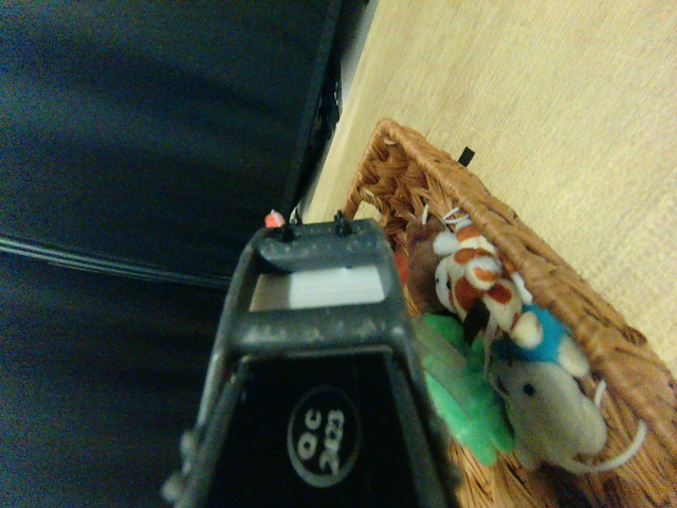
### How far back from the lens is the blue cap seen at (546, 336) (millimetres)?
133 millimetres

### Check: the point at (543, 392) nearer than 91 millimetres to camera?
No

### Where along the depth axis is the point at (547, 394), counting from the camera (millimetres)?
128 millimetres

### What's the z-distance of the point at (604, 295) from the camera (millimetres)?
139 millimetres

### How far from the point at (604, 295) is the blue cap seen at (546, 336) (millimetres)?
38 millimetres

